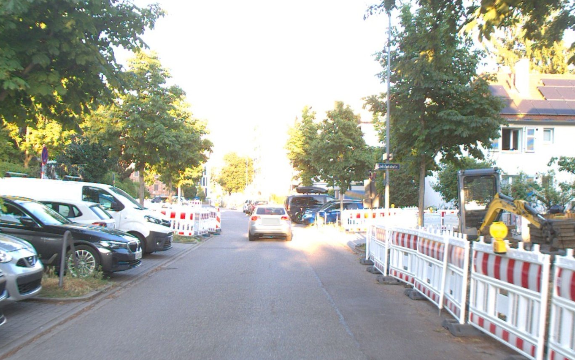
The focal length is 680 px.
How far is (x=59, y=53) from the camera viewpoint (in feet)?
36.4

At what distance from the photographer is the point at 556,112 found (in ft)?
127

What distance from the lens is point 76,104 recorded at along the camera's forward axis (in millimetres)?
13809

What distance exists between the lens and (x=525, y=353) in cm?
707

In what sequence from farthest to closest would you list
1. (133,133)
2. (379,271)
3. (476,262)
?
(133,133), (379,271), (476,262)

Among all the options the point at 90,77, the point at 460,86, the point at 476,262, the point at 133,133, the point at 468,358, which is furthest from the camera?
the point at 133,133

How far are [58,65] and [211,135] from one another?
90.3 ft

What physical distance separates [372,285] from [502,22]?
5.83m

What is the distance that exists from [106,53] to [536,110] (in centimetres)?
3094

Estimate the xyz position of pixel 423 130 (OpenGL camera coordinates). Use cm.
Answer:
(459, 160, -2309)

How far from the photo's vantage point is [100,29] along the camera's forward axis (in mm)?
13071

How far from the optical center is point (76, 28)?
37.5 ft

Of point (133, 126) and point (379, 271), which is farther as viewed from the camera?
point (133, 126)

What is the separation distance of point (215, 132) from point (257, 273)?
25873mm

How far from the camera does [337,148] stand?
131ft

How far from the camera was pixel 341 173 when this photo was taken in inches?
1554

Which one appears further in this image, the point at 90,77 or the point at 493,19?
the point at 90,77

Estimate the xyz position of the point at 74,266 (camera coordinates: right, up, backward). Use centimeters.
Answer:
(-397, -154, -1269)

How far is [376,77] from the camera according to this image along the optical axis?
24.0 metres

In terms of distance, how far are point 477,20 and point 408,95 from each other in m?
14.8

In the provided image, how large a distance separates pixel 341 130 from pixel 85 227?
2756 centimetres

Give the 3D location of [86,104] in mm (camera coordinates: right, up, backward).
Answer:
(-4089, 1457, -13929)

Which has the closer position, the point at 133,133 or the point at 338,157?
the point at 133,133
